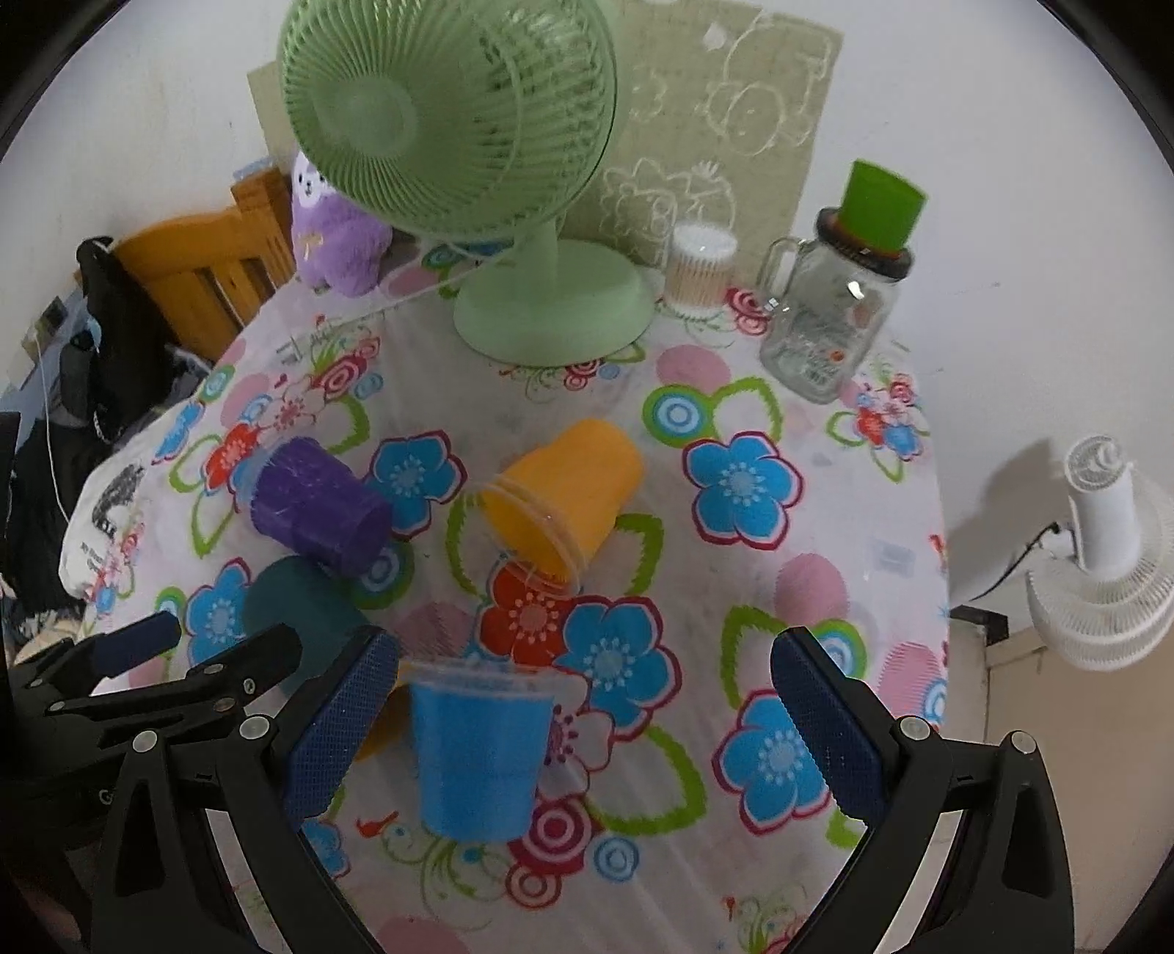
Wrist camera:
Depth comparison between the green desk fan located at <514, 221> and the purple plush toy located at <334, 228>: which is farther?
The purple plush toy
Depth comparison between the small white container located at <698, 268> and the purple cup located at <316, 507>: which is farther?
The small white container
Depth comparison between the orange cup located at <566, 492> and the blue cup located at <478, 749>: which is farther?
The orange cup
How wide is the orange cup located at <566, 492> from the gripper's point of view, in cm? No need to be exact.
6 centimetres
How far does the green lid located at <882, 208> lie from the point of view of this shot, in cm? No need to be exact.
19 centimetres
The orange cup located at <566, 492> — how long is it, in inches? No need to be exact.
4 inches
